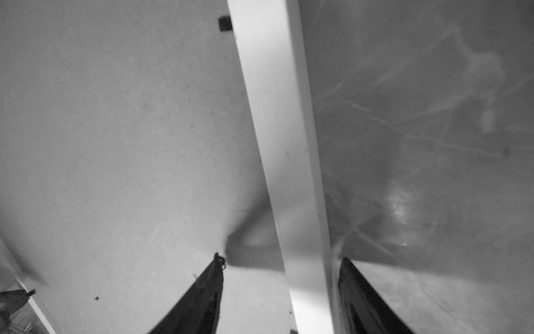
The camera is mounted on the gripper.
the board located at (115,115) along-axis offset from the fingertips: 44 millimetres
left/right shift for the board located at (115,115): left 91 millimetres
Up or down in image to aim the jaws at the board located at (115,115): up
